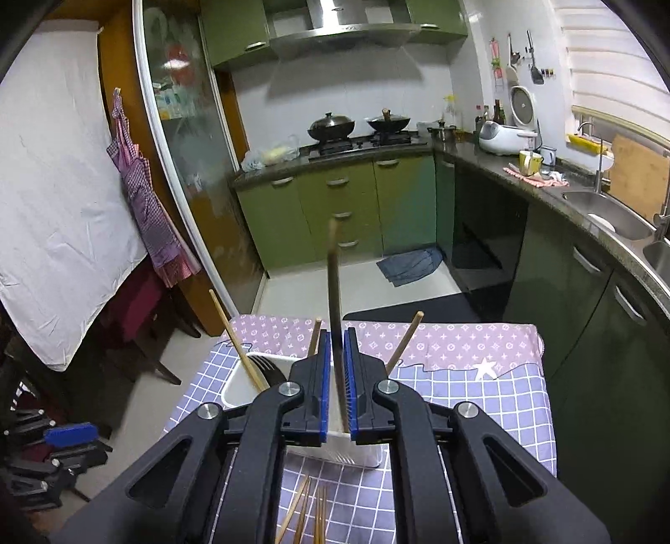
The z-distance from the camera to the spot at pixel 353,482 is 24 centimeters.
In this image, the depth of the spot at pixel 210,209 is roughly 125 centimeters.
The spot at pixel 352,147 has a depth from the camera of 152 centimeters.
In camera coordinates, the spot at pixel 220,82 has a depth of 132 centimeters.
